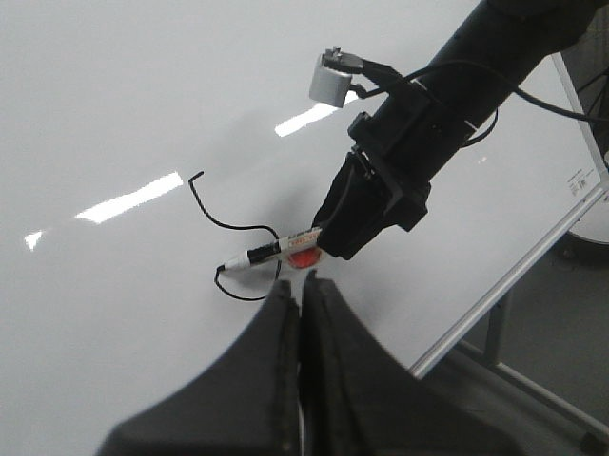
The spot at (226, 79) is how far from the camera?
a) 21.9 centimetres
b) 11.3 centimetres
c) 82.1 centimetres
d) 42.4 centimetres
d
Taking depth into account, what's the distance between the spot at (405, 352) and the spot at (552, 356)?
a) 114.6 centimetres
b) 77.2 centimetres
a
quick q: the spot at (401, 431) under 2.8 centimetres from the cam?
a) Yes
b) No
b
